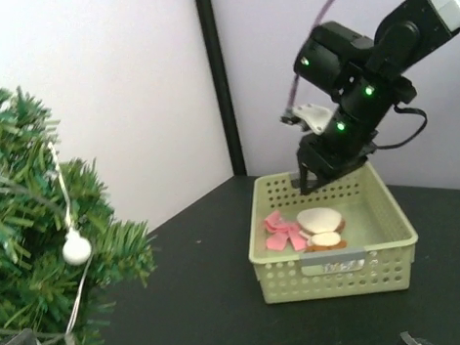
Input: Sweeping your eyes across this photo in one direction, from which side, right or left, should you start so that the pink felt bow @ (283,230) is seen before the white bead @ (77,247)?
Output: right
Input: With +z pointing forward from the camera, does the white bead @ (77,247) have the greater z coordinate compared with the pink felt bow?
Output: no
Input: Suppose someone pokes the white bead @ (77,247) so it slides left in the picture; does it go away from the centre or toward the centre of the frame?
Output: away from the centre
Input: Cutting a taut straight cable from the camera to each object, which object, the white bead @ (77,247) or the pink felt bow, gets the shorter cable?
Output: the white bead
